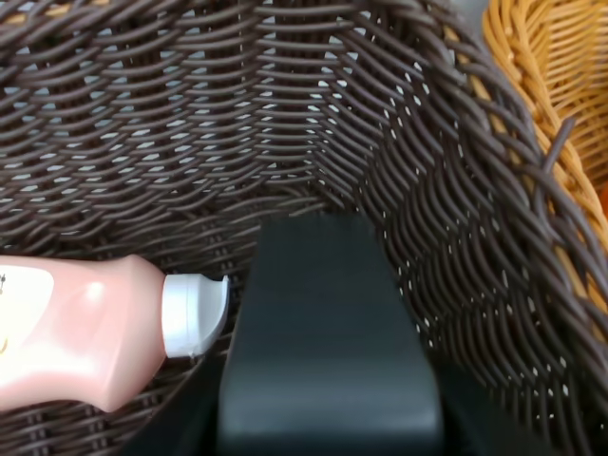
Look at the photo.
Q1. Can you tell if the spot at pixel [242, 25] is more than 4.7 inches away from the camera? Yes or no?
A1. yes

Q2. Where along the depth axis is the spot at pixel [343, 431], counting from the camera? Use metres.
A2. about 0.083 metres

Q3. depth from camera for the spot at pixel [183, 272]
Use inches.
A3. about 8.6 inches

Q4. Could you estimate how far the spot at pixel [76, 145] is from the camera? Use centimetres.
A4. about 18.9 centimetres

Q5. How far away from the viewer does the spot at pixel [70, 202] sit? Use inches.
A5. about 8.0 inches

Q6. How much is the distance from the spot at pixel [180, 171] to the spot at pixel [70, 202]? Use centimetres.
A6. about 3.9 centimetres

